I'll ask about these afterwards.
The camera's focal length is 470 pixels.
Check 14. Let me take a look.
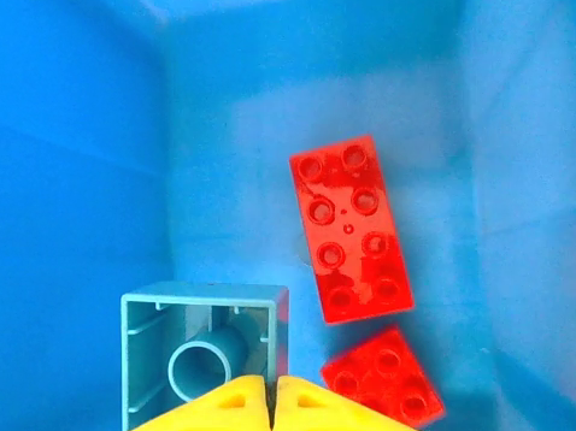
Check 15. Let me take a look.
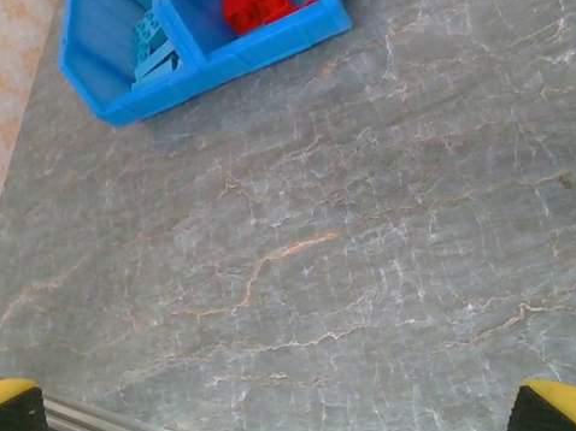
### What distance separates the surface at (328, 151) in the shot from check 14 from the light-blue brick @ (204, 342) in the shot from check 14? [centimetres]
9.1cm

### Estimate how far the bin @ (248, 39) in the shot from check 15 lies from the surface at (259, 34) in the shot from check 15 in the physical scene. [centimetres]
1.2cm

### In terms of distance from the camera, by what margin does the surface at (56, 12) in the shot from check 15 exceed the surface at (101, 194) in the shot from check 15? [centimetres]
22.0cm

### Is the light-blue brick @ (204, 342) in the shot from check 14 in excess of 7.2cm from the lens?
yes

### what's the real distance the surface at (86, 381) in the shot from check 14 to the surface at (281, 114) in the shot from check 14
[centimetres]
12.4cm

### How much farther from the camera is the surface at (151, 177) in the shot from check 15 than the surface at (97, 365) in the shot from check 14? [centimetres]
39.3cm

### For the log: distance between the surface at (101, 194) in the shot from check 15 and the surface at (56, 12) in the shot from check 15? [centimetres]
42.7cm

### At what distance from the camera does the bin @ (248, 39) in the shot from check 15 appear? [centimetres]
44.8cm

